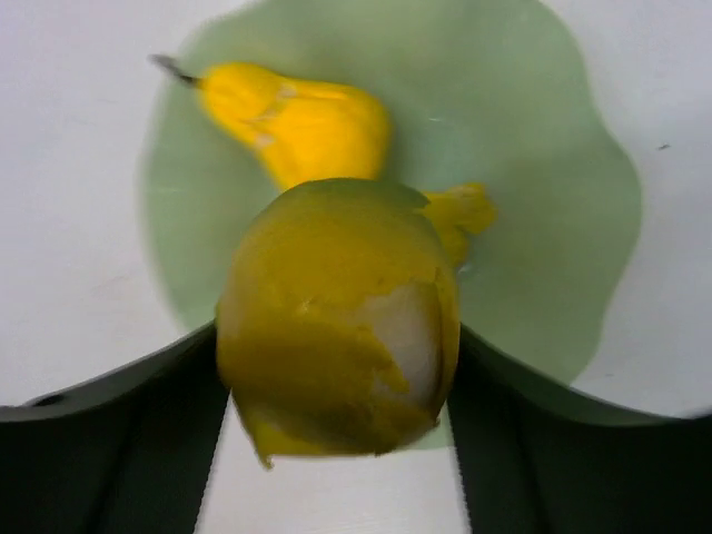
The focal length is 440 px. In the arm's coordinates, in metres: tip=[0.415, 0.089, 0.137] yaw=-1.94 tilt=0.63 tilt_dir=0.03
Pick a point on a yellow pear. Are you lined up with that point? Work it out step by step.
Yellow pear: at (298, 119)
Where the gripper would land if lowered vertically: (338, 320)
Offset right in the picture ≈ -0.037 m
Offset up in the picture ≈ 0.066 m
Picture right, in the arm's axes = (cos(yaw), sin(yaw)) = (cos(-1.94), sin(-1.94)) = (-0.361, -0.933)
Picture up, in the arm's axes = (-sin(yaw), cos(yaw)) = (0.933, -0.361)
Move = offset right · picture right + offset up · picture up = -0.037 · (-0.361, -0.933) + 0.066 · (0.933, -0.361) = (0.075, 0.011) m
Target = tip + move = (0.415, 0.089) + (0.075, 0.011) = (0.490, 0.100) m
Distance to move = √(0.075² + 0.011²) = 0.076 m
Lined up (within 0.02 m)? 0.076 ≥ 0.02, so no
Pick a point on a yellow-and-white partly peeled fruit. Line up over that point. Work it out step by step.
Yellow-and-white partly peeled fruit: at (339, 322)
Where the gripper would land if lowered vertically: (338, 320)
Offset right in the picture ≈ 0.015 m
Offset up in the picture ≈ 0.021 m
Picture right, in the arm's axes = (cos(yaw), sin(yaw)) = (cos(-1.94), sin(-1.94)) = (-0.361, -0.933)
Picture up, in the arm's axes = (-sin(yaw), cos(yaw)) = (0.933, -0.361)
Move = offset right · picture right + offset up · picture up = 0.015 · (-0.361, -0.933) + 0.021 · (0.933, -0.361) = (0.014, -0.022) m
Target = tip + move = (0.415, 0.089) + (0.014, -0.022) = (0.429, 0.067) m
Distance to move = √(0.014² + (-0.022)²) = 0.026 m
Lined up before the move (within 0.02 m)? 0.026 ≥ 0.02, so no
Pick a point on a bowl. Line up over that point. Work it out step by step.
Bowl: at (545, 145)
Where the gripper would land if lowered vertically: (338, 320)
Offset right in the picture ≈ 0.067 m
Offset up in the picture ≈ 0.056 m
Picture right, in the arm's axes = (cos(yaw), sin(yaw)) = (cos(-1.94), sin(-1.94)) = (-0.361, -0.933)
Picture up, in the arm's axes = (-sin(yaw), cos(yaw)) = (0.933, -0.361)
Move = offset right · picture right + offset up · picture up = 0.067 · (-0.361, -0.933) + 0.056 · (0.933, -0.361) = (0.028, -0.083) m
Target = tip + move = (0.415, 0.089) + (0.028, -0.083) = (0.443, 0.006) m
Distance to move = √(0.028² + (-0.083)²) = 0.088 m
Lined up before the move (within 0.02 m)? 0.088 ≥ 0.02, so no
